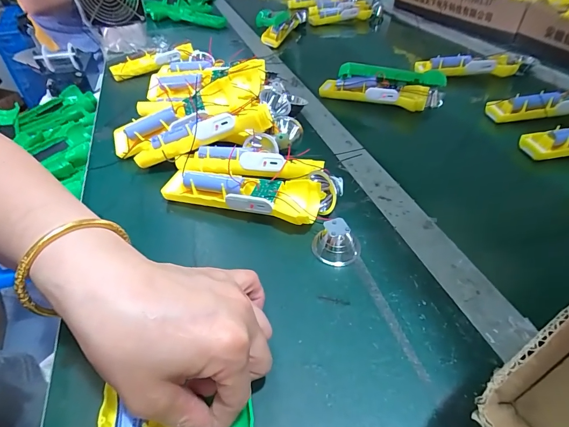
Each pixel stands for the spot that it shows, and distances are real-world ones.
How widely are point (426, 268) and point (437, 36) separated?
81.7 cm

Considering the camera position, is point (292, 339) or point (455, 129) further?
point (455, 129)

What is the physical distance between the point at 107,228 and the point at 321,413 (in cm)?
17.5

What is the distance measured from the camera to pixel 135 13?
69.9cm

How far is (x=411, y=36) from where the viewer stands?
36.02 inches

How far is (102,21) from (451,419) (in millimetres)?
858

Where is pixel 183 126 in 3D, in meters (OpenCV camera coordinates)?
(-0.117, -0.102, 0.392)

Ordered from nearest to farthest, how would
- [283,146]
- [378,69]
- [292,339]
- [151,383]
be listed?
[151,383] → [292,339] → [283,146] → [378,69]

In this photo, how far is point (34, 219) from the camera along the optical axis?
18.9 centimetres

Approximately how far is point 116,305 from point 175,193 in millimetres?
211

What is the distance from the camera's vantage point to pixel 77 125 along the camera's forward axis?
689mm

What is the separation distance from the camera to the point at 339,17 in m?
0.871

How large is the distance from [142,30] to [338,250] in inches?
27.35

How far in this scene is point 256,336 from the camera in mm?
199

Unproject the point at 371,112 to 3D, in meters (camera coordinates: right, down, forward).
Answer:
(0.143, -0.165, 0.550)

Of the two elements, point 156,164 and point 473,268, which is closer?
point 473,268

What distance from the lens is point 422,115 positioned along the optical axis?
0.537 meters

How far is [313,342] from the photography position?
0.249 m

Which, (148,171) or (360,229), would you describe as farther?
(148,171)

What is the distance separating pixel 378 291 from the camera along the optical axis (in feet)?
0.917

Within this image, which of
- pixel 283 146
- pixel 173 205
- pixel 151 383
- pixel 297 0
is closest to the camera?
pixel 151 383

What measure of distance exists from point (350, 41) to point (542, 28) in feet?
1.366

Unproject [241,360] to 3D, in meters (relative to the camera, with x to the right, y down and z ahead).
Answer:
(-0.021, 0.074, 0.169)
